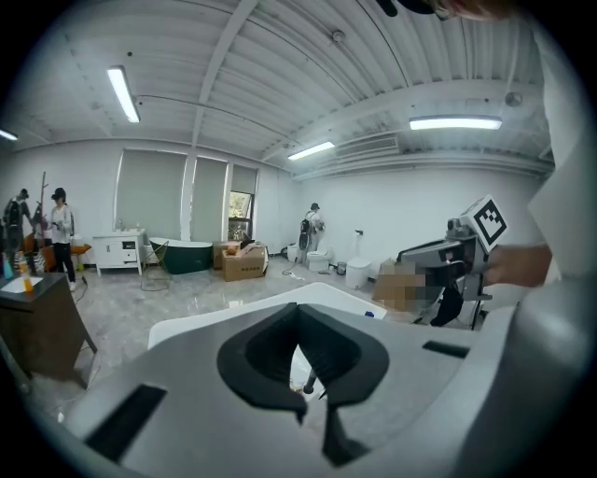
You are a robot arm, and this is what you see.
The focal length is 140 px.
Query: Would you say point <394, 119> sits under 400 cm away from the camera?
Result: yep
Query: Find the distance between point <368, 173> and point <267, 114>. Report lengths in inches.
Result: about 101.4 in
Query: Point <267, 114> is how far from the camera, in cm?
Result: about 196.2 cm
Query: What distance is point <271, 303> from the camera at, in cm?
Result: about 109.7 cm
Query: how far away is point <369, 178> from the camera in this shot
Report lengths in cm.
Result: about 304.7 cm
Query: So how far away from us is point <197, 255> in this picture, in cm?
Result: about 255.3 cm
